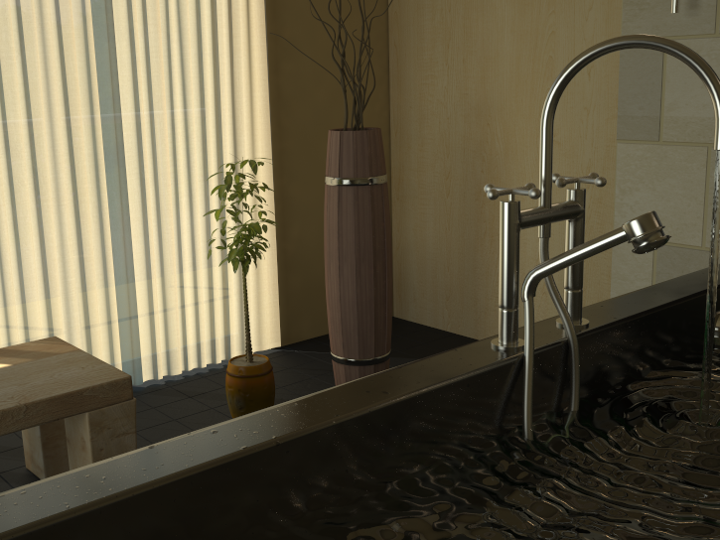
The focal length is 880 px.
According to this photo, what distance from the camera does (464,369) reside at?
1.27 metres

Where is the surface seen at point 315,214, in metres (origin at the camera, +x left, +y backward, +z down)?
(0.20, -3.87, -0.24)

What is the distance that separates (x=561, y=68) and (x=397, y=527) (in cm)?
261

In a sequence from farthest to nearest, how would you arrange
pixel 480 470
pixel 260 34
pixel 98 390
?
1. pixel 260 34
2. pixel 98 390
3. pixel 480 470

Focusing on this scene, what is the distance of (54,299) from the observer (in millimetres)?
3076

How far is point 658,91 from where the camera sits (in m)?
2.71

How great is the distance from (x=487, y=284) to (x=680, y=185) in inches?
47.7

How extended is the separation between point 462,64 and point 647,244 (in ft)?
8.64

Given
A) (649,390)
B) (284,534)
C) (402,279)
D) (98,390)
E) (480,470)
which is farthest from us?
(402,279)

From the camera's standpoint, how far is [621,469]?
3.93 ft

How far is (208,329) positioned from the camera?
3.56 m

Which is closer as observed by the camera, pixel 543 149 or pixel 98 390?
pixel 543 149

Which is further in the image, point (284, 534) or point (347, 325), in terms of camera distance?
point (347, 325)

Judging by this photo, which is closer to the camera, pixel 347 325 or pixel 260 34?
pixel 347 325

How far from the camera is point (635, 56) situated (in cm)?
275

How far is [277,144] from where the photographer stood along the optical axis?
12.1ft

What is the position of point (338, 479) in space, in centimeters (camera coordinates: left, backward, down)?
(3, -111, 27)

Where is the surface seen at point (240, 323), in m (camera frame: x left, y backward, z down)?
(0.50, -3.65, 0.22)

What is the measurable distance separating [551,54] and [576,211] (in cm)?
211

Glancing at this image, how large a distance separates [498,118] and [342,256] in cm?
101

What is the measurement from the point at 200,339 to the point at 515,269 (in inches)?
93.0

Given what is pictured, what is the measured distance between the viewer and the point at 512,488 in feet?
3.76

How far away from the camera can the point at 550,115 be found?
134 cm
